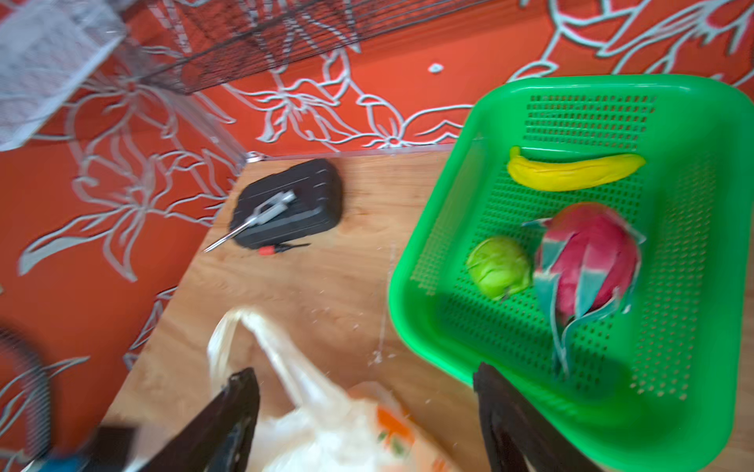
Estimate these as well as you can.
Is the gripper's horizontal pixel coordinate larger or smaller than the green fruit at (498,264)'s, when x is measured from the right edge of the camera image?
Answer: larger
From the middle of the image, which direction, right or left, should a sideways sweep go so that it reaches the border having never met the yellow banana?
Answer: left
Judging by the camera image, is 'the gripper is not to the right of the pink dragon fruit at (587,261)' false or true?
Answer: true
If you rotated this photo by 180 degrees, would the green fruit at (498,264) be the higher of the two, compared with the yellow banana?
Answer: yes
